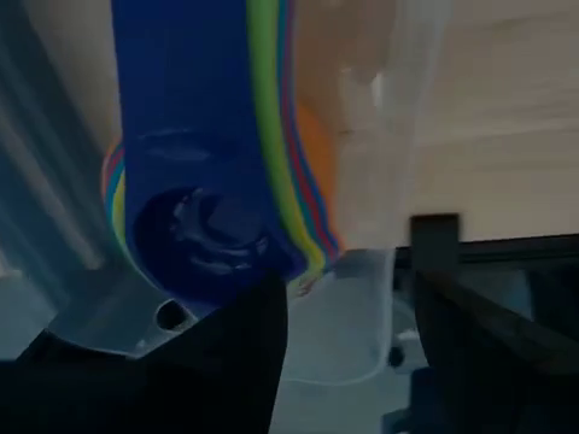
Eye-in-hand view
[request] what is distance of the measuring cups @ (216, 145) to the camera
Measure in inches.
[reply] about 4.3 in
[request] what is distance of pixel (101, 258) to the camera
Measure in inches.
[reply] about 9.1 in
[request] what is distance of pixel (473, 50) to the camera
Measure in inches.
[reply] about 6.0 in
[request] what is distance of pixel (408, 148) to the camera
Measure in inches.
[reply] about 7.2 in
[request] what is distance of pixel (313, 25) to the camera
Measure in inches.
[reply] about 6.3 in
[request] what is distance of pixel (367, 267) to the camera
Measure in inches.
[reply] about 8.9 in
